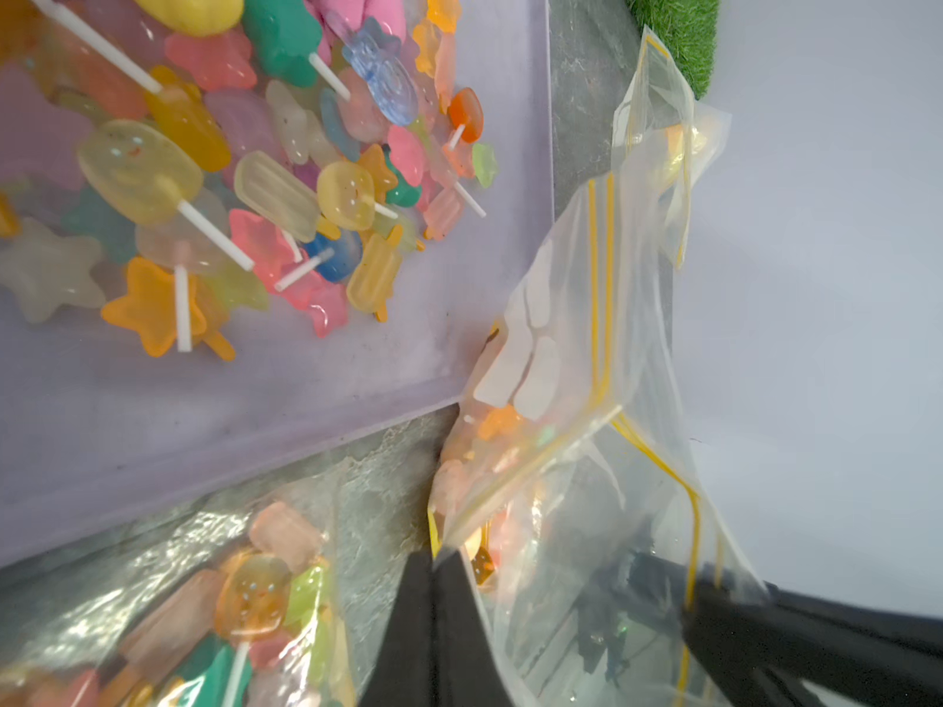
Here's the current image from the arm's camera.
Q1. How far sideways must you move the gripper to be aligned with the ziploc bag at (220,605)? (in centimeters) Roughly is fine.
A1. 6 cm to the left.

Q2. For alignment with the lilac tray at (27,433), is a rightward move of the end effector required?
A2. No.

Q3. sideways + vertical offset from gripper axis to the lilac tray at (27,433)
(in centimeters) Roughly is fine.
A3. 9 cm to the left / 3 cm up.

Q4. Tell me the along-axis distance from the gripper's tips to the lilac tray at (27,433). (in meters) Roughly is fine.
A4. Roughly 0.01 m.

